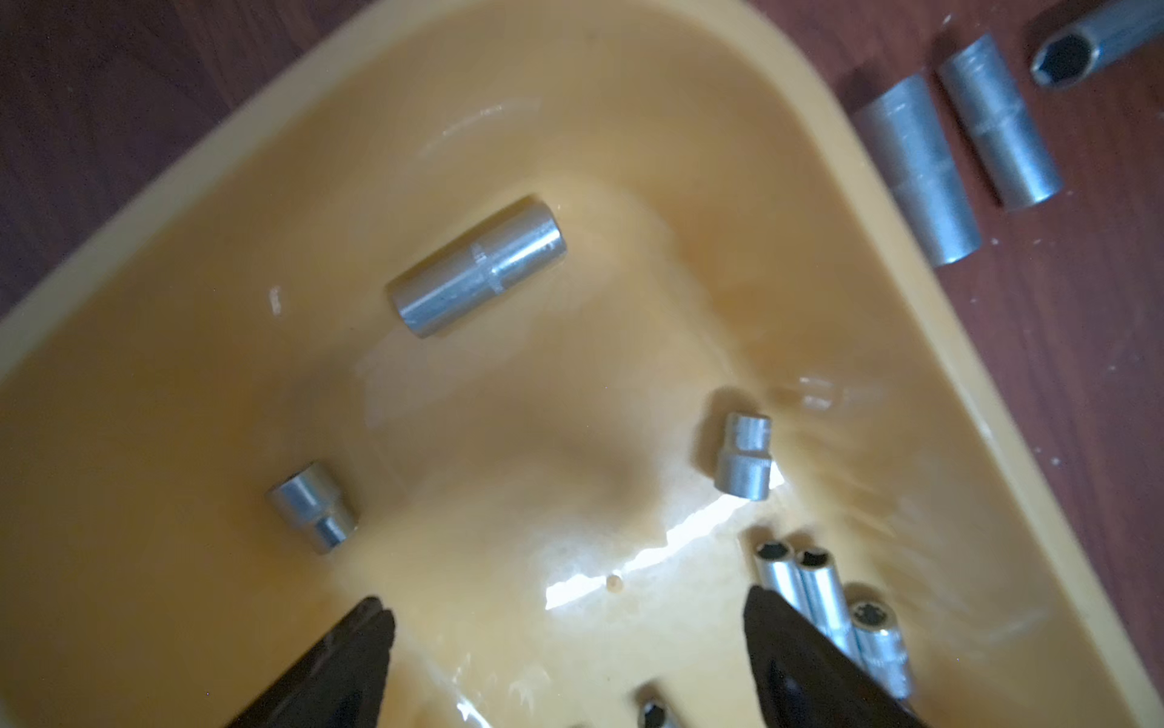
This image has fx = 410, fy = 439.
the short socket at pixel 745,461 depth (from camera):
119 mm
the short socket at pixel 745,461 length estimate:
23 mm
